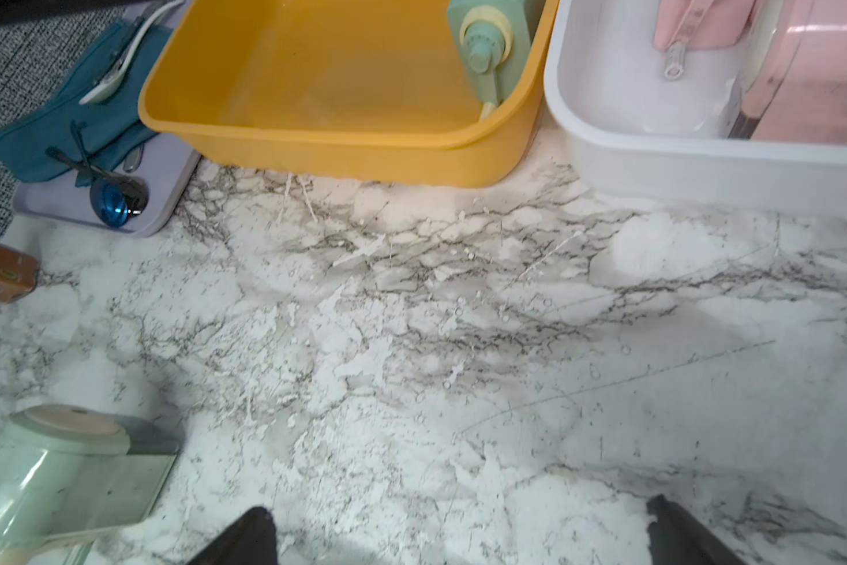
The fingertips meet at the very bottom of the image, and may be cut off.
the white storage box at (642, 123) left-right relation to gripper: Right.
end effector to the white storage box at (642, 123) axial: 243 millimetres.
